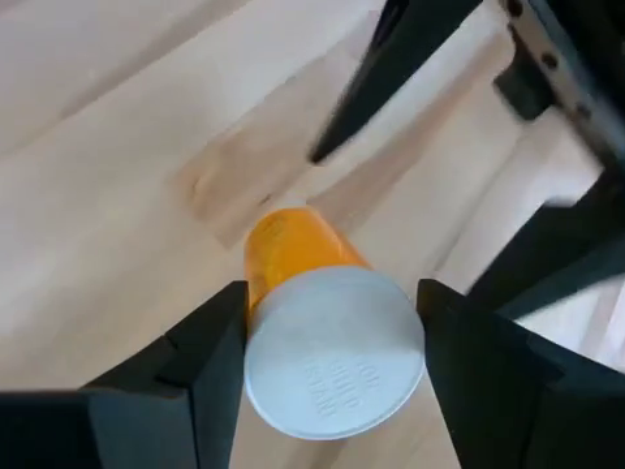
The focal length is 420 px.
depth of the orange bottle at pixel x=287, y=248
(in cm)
approx. 10.8 centimetres
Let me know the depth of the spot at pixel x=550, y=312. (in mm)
approx. 306 millimetres
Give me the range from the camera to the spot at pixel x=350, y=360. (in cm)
approx. 9.4 centimetres
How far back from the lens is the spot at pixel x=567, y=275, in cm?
approx. 12.4 centimetres
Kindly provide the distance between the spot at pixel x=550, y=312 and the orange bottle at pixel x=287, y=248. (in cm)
approx. 27.1 centimetres
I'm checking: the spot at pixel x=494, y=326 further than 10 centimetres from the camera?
no
